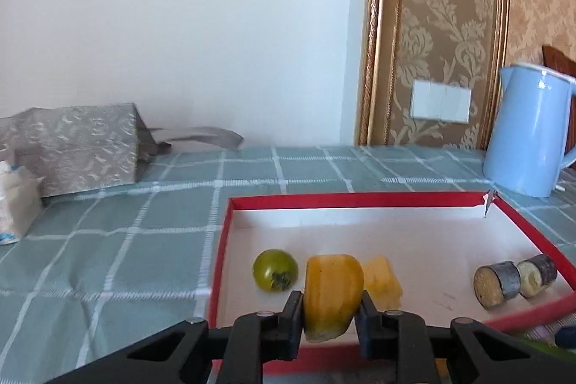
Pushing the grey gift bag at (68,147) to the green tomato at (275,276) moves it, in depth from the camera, closer
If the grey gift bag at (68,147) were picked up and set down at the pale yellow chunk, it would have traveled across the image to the right.
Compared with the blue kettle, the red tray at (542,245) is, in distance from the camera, closer.
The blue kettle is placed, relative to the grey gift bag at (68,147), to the right in this shot.
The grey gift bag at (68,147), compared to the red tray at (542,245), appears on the left side in the image.
